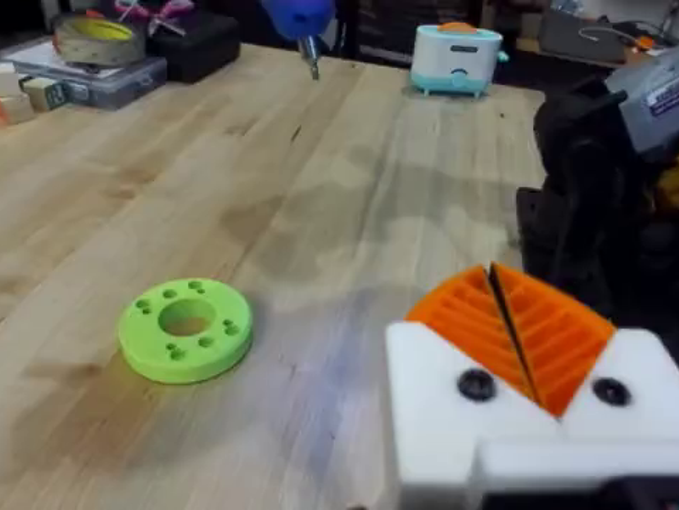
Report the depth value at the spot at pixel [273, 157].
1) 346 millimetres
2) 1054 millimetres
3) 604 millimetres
3
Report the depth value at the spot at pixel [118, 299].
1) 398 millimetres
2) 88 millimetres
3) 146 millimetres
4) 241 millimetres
1
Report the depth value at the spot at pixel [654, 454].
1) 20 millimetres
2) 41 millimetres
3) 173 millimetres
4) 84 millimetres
4
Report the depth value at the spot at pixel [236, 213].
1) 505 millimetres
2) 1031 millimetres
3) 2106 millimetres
1
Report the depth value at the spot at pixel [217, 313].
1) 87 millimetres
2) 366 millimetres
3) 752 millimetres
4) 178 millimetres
2
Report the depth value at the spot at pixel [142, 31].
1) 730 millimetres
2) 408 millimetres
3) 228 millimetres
1
